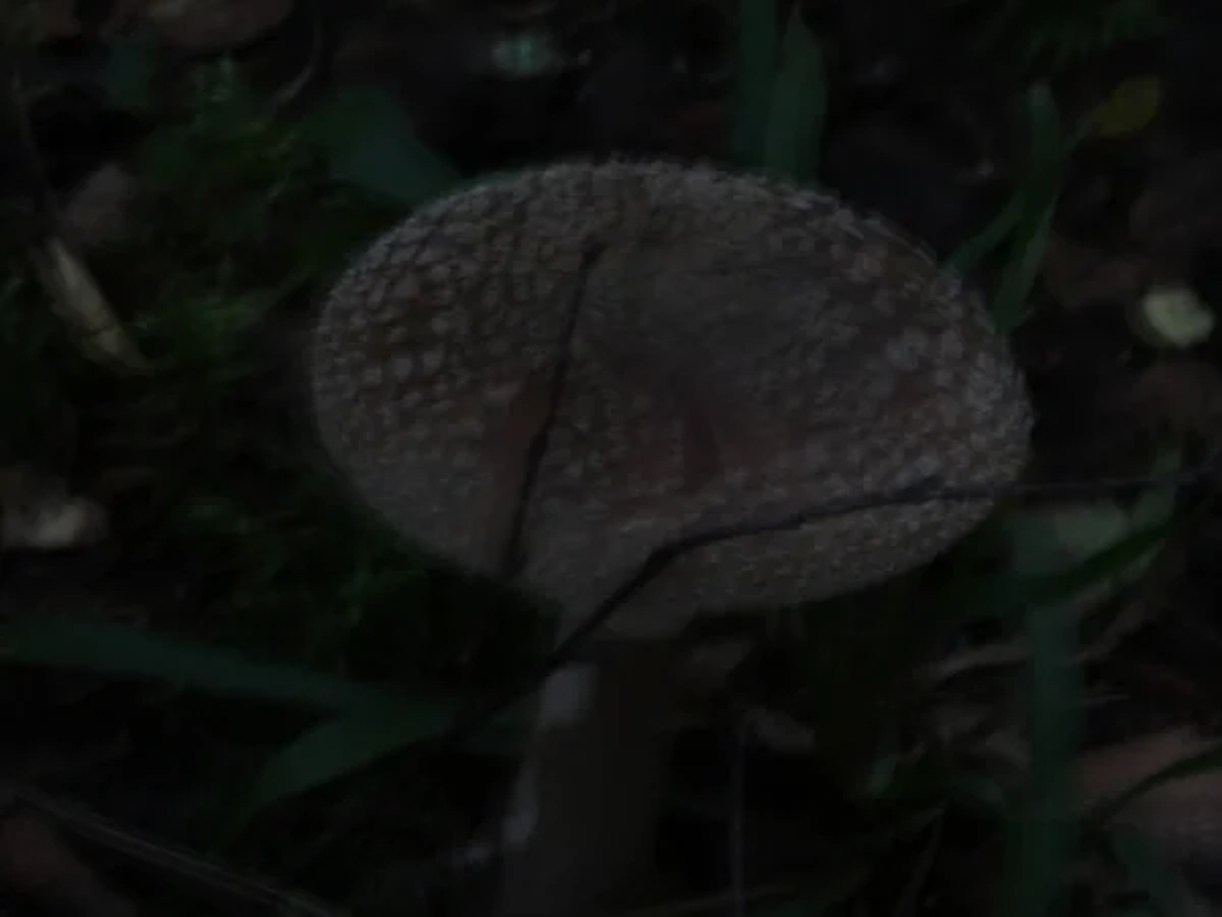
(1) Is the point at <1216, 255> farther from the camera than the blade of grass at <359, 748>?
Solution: Yes.
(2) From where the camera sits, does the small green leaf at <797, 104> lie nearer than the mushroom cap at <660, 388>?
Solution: No.
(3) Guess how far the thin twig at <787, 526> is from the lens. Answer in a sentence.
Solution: The camera is separated from the thin twig at <787, 526> by 36.8 cm.
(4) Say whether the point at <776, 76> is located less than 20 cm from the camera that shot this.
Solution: No.
